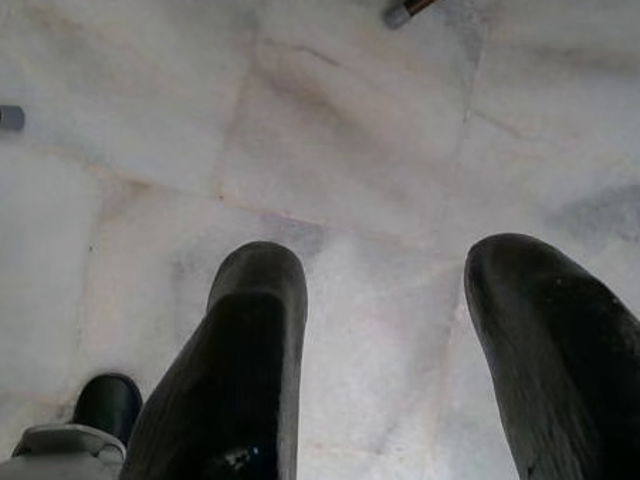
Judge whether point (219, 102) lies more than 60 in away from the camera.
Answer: nope
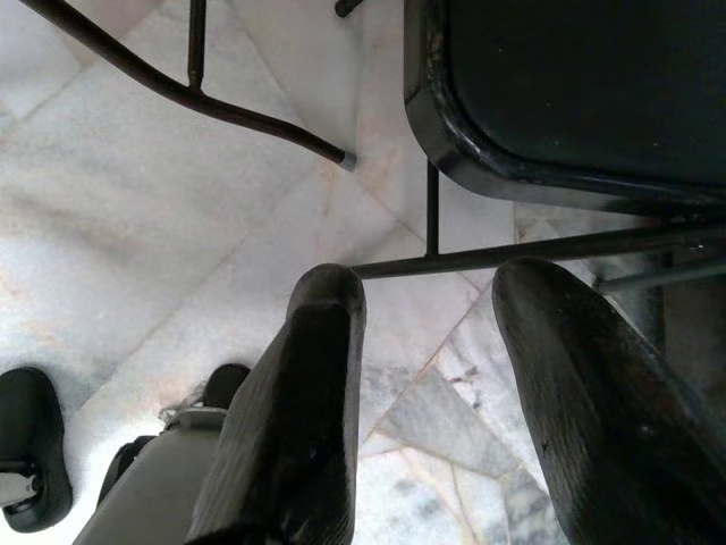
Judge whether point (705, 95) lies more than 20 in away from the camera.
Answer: nope
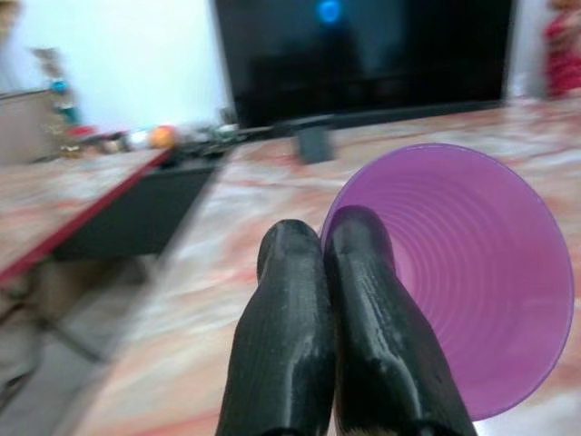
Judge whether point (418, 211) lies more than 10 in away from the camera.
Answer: nope
